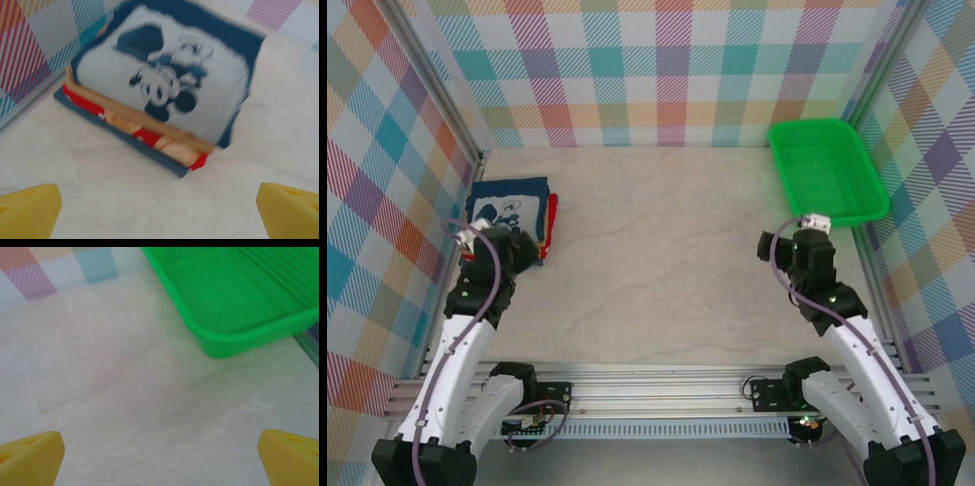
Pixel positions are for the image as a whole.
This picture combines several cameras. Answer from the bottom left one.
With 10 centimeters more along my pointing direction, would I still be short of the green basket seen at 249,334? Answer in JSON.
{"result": true}
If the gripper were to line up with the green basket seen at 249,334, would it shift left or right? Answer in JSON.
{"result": "right"}
